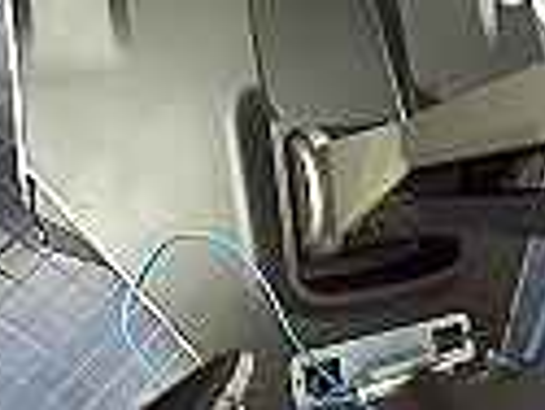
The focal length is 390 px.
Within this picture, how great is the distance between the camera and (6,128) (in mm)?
617

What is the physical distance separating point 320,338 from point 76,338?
1.462 ft

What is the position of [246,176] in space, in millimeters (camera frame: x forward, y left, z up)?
(389, 25, 28)

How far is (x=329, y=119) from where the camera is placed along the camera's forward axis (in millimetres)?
456

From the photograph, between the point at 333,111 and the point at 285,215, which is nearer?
the point at 285,215

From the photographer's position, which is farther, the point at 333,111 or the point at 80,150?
the point at 333,111

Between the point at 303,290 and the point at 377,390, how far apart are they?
0.407 feet

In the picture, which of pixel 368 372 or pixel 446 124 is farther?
pixel 368 372

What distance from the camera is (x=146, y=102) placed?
14.94 inches

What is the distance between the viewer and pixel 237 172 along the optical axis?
15.36 inches

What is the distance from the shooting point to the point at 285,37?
467 millimetres

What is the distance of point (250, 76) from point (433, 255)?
28.3cm

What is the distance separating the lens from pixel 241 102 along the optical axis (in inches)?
15.72

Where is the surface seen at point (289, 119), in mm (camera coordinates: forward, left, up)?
(445, -20, 96)

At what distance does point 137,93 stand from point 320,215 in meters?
0.210

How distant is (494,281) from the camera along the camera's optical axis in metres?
0.452

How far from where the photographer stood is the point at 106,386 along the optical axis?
0.648m

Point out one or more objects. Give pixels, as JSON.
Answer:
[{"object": "blue cable", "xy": [259, 281]}]
